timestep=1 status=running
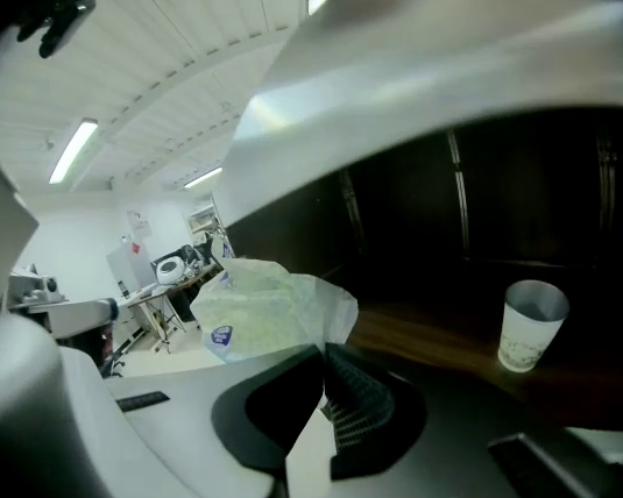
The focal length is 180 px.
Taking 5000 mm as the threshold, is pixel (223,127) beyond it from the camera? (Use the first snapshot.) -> No.
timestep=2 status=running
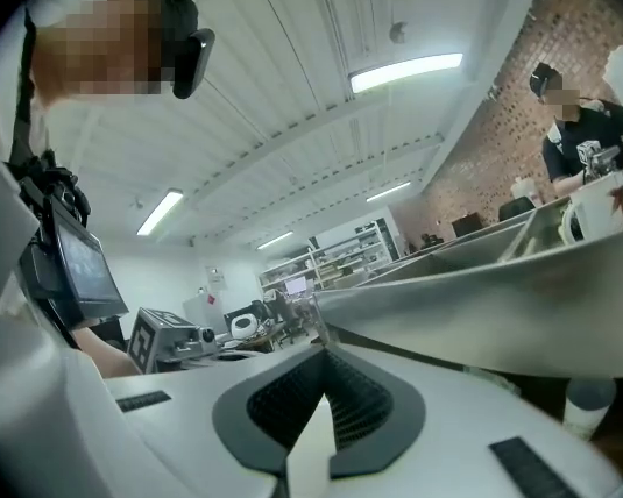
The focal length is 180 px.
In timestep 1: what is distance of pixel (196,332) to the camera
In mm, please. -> Around 1926 mm.
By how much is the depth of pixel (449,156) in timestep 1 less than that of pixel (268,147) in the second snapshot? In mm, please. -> 1653 mm.
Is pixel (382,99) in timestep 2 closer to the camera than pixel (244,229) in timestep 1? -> No.
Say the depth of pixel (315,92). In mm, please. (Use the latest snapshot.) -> Around 1420 mm.
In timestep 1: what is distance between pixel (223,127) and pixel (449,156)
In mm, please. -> Around 2977 mm.
